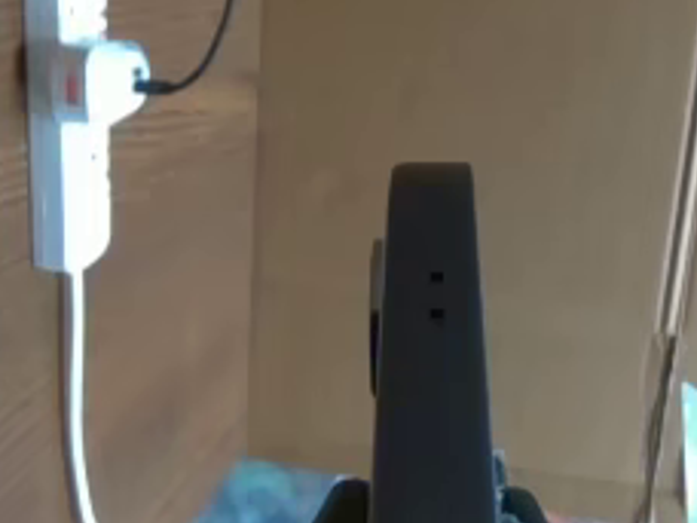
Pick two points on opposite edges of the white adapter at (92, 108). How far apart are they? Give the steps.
True size ≈ 6.4 cm
Opposite edges: (29, 108), (136, 108)
Apparent size = 136 − 29 = 107 px
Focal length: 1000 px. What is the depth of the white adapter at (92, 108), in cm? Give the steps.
Distance from the camera = focal length × true size / apparent size = 1000 × 6.4 / 107 = 59.8 cm
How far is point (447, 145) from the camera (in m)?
1.00
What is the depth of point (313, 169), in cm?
102.7
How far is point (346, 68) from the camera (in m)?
1.00
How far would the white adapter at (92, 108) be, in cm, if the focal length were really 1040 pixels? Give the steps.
Distance from the camera = focal length × true size / apparent size = 1040 × 6.4 / 107 = 62.2 cm
